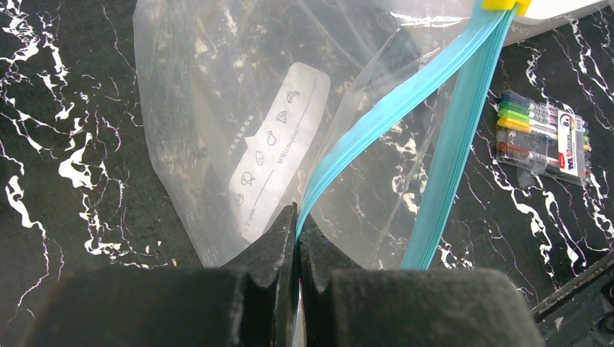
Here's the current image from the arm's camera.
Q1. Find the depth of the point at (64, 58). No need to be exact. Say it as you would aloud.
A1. thirty-three centimetres

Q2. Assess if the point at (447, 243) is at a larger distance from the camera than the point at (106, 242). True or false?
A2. true

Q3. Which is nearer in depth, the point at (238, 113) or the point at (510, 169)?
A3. the point at (238, 113)

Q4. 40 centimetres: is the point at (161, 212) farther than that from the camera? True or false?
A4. false

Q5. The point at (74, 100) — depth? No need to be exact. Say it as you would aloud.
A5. thirty-two centimetres

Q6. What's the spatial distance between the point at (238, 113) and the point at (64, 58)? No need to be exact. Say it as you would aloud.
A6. nineteen centimetres

